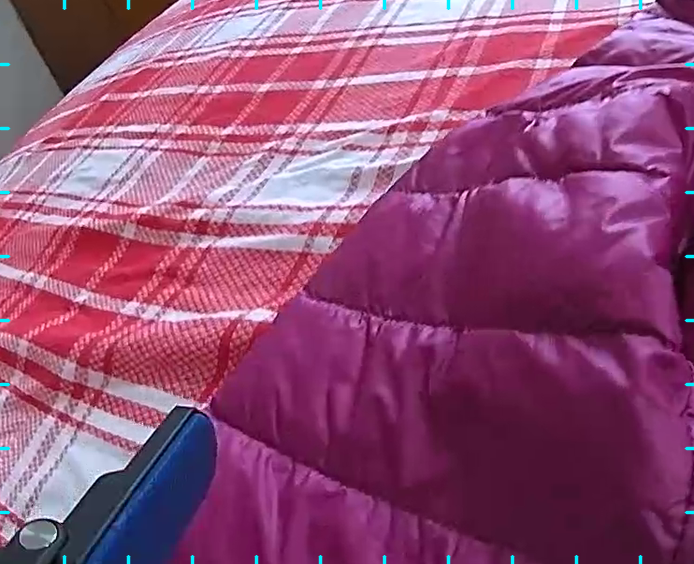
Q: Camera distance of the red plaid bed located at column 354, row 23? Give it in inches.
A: 13.7
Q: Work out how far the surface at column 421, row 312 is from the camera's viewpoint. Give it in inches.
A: 5.6
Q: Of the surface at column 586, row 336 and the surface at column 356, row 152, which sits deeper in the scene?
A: surface at column 356, row 152
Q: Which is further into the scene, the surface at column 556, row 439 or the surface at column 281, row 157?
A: surface at column 281, row 157
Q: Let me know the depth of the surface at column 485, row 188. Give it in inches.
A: 6.0
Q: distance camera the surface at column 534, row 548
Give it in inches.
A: 3.6
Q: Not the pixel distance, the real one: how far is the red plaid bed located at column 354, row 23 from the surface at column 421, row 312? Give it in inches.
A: 10.6
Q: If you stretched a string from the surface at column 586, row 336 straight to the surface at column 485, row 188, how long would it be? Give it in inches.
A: 2.4
